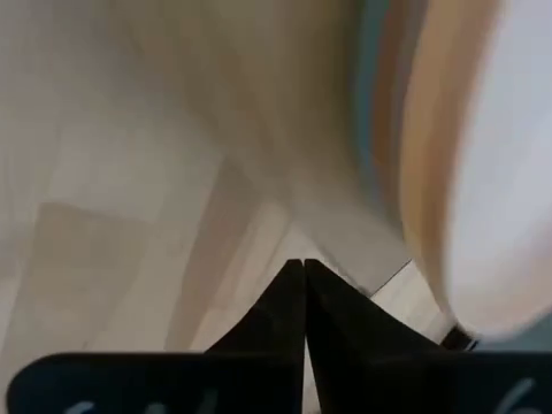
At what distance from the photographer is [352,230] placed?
0.730 feet

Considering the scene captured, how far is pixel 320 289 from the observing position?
8.3cm

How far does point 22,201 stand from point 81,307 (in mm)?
58

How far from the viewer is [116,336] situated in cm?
18.5

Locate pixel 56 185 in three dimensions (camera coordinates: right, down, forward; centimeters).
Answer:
(-8.3, -0.8, 13.9)

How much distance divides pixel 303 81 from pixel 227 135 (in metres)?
0.04

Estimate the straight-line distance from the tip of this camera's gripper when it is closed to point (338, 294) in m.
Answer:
0.03

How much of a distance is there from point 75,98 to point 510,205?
0.19 meters

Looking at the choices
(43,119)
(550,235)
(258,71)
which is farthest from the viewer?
(550,235)

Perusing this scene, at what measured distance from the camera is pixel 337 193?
20.3 centimetres

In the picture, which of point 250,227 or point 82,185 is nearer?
point 82,185

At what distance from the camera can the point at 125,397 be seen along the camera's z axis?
33mm

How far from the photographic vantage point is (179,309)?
0.20 meters

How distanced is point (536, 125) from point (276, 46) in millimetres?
121

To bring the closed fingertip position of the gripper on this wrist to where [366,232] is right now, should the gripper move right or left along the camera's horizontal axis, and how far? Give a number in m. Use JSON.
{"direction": "right", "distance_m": 0.046}

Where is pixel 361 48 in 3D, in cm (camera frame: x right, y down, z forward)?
(3.8, -7.1, 16.6)

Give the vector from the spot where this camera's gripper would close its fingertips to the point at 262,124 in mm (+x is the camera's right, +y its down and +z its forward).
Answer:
(-15, -55, 54)

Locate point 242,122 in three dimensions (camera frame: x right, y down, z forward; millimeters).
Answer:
(-14, -36, 158)

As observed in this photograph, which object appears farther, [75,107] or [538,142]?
[538,142]

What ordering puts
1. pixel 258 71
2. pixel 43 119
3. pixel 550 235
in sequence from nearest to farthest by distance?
pixel 43 119, pixel 258 71, pixel 550 235

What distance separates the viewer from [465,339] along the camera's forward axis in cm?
33.3

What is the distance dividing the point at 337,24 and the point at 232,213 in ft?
0.31

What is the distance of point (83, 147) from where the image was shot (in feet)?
0.45

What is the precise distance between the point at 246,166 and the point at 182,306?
83mm

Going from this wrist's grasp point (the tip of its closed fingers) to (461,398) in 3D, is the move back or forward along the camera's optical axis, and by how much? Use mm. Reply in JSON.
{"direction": "back", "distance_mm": 76}

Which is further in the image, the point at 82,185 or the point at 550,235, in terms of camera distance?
the point at 550,235

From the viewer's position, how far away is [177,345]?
206 mm
